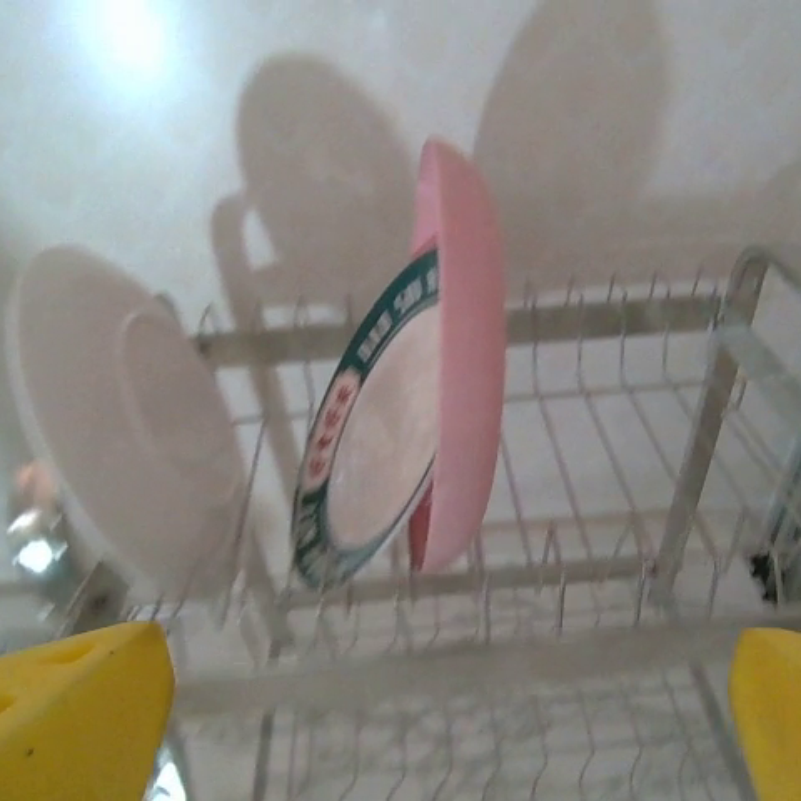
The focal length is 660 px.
left or right: which way does the pale plate at (x=130, y=418) go to reach the pink plate at (x=464, y=367)? right
Would the fingertips end up short of the pink plate at (x=464, y=367) if the gripper moved forward exactly 0.28 metres? (Y/N) N.
